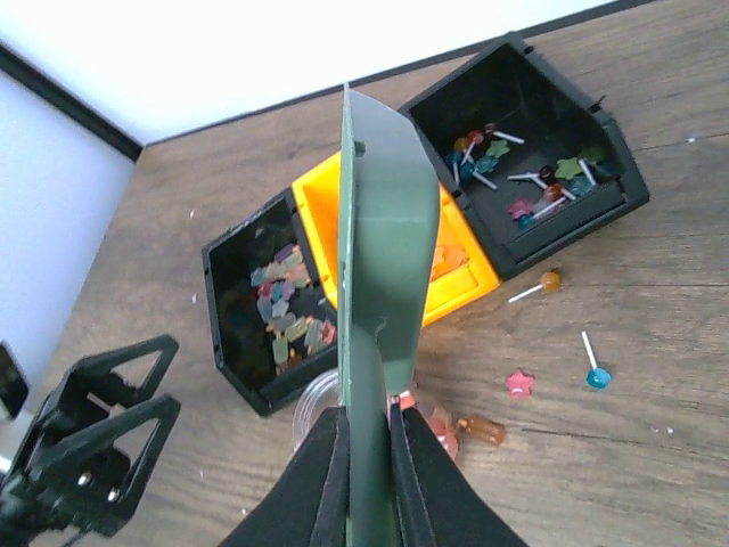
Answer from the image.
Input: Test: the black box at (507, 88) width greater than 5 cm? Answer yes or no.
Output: Yes.
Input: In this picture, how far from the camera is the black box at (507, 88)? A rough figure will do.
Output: 41 cm.
